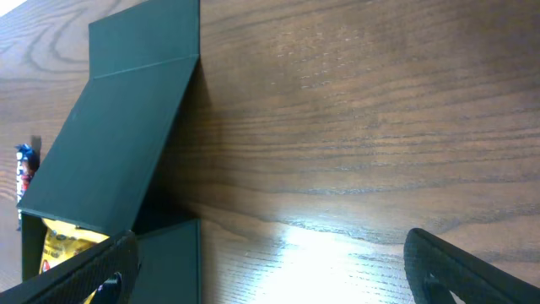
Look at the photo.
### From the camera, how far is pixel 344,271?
~21.0 centimeters

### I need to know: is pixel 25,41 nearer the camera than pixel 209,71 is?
No

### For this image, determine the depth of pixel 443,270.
~7.3 centimeters

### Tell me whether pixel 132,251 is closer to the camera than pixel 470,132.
Yes

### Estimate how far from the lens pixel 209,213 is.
~27.4 centimeters

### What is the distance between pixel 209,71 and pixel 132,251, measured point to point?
~21.2 centimeters

